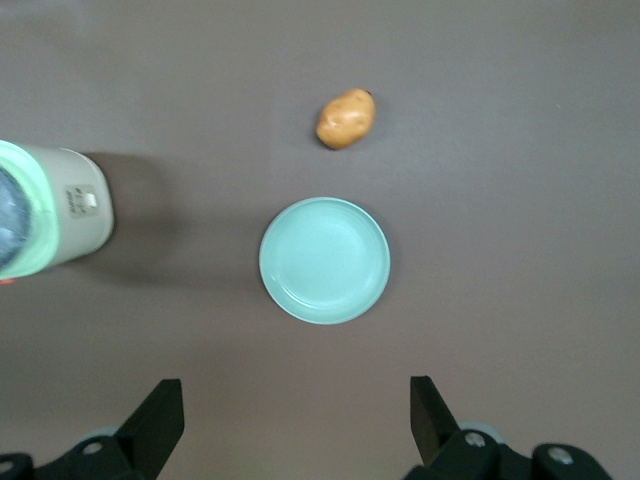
**Taking depth into account, what's the distance between pixel column 380, row 107 and pixel column 488, row 360 in metres?**
0.448

**Please tell me the depth of pixel column 22, row 88 as seen from the camera. (in metres)**
0.574

**What distance separates pixel column 483, row 102 from the camera in metres?**
0.572

**In this picture, how far from the camera is pixel column 488, row 360 in metres?**
0.641

**I'm checking: pixel column 380, row 107 further than 1.1 m from the camera? True or false?**
False

